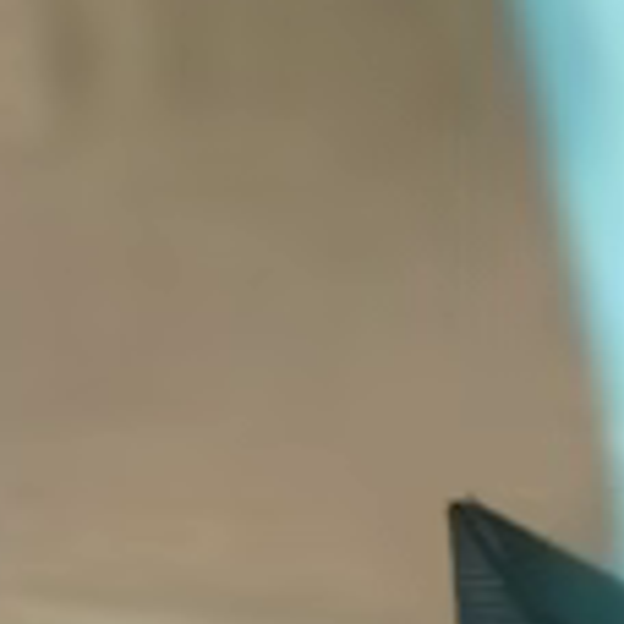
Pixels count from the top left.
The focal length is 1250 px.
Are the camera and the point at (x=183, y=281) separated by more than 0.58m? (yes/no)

no

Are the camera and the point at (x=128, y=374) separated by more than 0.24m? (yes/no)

yes

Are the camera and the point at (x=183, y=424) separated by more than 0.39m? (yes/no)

no

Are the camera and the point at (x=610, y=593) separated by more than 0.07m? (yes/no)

yes

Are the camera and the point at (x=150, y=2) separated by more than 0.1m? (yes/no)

yes

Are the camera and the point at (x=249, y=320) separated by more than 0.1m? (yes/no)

yes

